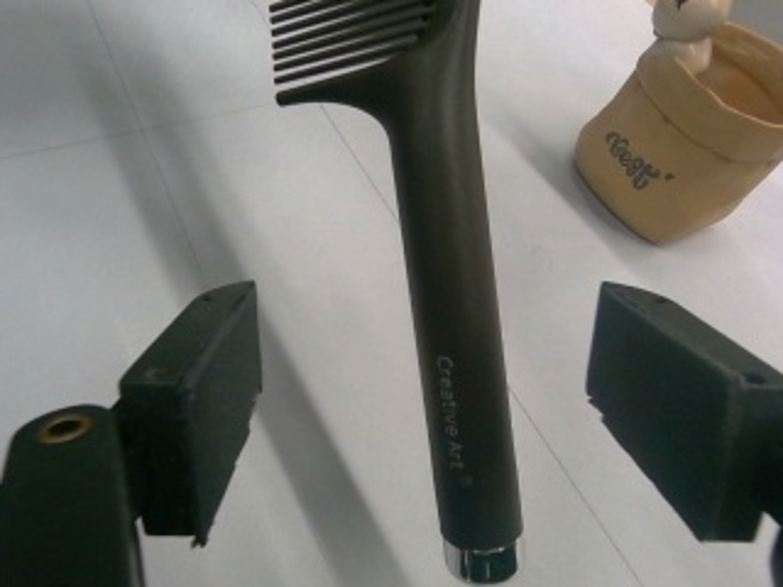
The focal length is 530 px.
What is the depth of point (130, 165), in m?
0.25
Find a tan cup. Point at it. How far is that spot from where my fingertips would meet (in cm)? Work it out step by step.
Where the fingertips would meet: at (420, 324), depth ~ 11.2 cm
Tan cup: at (691, 135), depth ~ 22.2 cm
Ahead = object depth - fingertip depth = 22.2 - 11.2 = 11.0 cm
Right of the fingertips ~ 12.3 cm
Down from the fingertips ~ -7.3 cm
Total distance = sqrt(ahead**2 + right**2 + down**2) = sqrt(11.0**2 + 12.3**2 + (-7.3)**2) = 18.0 cm
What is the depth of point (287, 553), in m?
0.17
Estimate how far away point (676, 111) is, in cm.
22.3
